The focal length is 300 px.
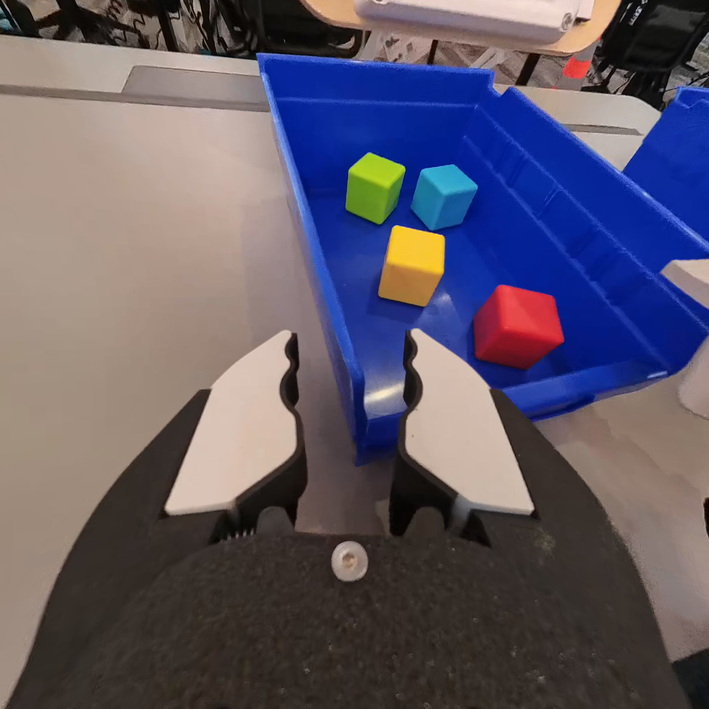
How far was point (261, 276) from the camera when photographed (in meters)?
0.247

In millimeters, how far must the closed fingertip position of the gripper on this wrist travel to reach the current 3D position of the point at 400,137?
258

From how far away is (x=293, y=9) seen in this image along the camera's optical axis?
4.071 feet

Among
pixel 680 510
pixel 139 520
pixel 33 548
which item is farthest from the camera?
pixel 680 510

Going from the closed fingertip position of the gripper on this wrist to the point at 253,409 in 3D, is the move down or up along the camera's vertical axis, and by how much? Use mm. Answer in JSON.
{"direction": "down", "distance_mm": 25}

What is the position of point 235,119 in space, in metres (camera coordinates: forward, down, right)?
(0.375, -0.296, -0.151)

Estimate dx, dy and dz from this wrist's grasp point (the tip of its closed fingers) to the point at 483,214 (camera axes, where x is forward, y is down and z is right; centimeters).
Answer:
(15.5, -13.1, 13.0)

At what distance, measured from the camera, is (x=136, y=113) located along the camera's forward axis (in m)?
0.353

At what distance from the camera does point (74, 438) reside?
0.549ft

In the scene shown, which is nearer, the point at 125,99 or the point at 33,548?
the point at 33,548

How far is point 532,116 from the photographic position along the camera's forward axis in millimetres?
242

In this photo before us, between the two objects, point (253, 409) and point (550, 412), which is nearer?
point (253, 409)

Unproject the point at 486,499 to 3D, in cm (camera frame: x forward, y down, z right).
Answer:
(6.2, 3.0, 2.7)

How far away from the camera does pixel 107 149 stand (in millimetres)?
309

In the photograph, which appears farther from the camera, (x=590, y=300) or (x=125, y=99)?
(x=125, y=99)

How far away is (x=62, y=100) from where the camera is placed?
34.7cm

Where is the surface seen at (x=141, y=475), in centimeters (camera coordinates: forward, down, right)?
(6.7, 2.7, -4.8)

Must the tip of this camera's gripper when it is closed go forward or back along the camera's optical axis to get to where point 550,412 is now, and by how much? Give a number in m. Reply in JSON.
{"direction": "forward", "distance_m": 0.035}

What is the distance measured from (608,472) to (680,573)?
0.188ft

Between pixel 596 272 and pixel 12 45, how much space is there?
2.467 ft

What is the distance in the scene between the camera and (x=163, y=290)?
0.745 feet

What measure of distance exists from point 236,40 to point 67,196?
6.823 feet

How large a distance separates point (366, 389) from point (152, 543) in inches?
6.19

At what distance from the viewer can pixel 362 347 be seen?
221 mm

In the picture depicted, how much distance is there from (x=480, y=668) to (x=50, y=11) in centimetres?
382.1

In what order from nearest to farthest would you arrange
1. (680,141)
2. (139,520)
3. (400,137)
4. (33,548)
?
(139,520) → (33,548) → (400,137) → (680,141)

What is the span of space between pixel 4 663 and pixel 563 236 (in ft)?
1.278
